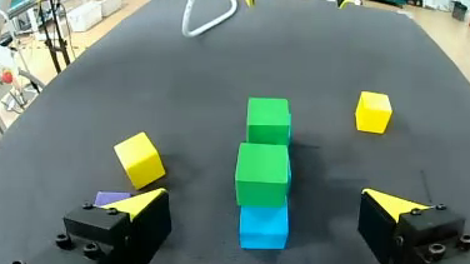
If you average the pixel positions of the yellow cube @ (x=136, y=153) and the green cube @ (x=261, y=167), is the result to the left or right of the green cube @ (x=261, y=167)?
left

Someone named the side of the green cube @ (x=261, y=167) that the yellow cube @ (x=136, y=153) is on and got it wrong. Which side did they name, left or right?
right

